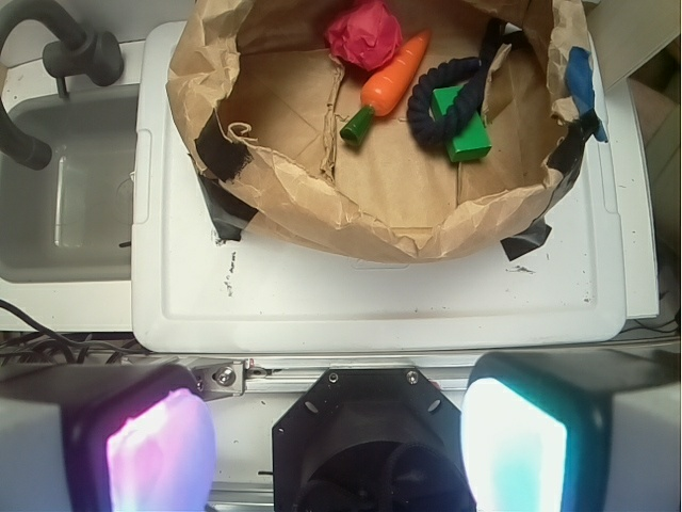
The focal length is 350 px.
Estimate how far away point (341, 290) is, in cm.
29.7
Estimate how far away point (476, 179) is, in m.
0.283
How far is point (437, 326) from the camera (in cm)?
29.3
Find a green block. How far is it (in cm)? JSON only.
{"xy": [470, 144], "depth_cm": 26.3}
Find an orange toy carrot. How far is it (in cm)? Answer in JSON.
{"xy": [382, 91], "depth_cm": 27.1}
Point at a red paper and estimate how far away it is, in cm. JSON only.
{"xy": [366, 36], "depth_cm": 25.4}
